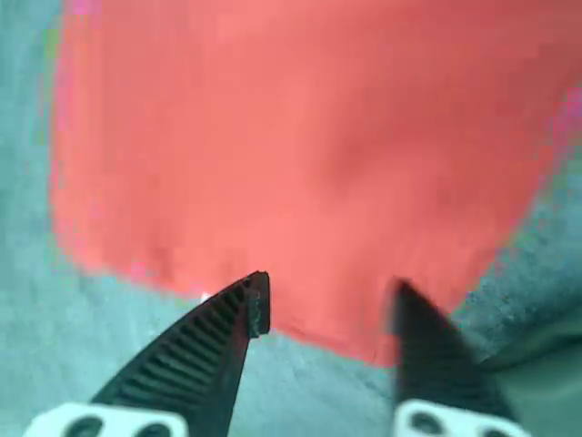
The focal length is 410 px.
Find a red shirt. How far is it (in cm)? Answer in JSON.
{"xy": [301, 137], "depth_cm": 16.7}
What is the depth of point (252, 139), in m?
0.168
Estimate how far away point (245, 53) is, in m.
0.153
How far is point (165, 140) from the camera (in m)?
0.169
